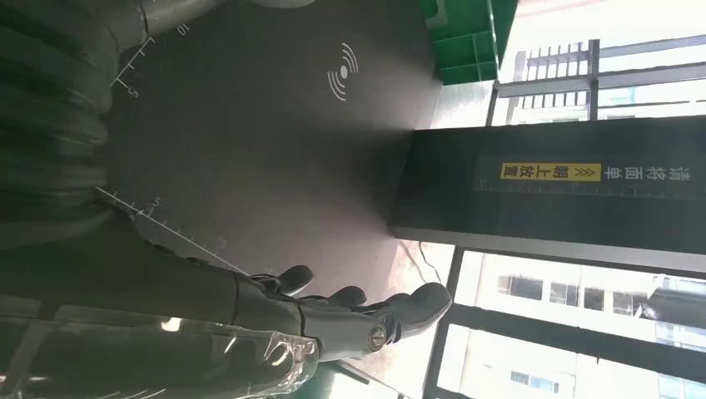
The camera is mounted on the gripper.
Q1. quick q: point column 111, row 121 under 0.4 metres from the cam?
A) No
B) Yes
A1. B)

